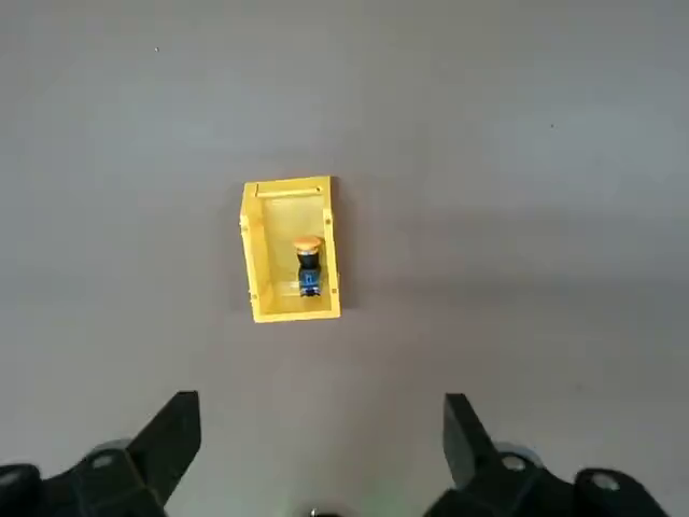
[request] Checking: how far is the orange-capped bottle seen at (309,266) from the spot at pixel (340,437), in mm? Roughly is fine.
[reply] roughly 295mm
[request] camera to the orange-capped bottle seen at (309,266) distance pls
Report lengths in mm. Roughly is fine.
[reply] roughly 576mm
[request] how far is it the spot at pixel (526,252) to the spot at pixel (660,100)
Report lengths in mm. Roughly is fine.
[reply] roughly 260mm
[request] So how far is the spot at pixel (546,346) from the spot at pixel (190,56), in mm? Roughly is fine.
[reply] roughly 652mm
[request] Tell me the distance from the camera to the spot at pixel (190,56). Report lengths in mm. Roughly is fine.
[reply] roughly 544mm
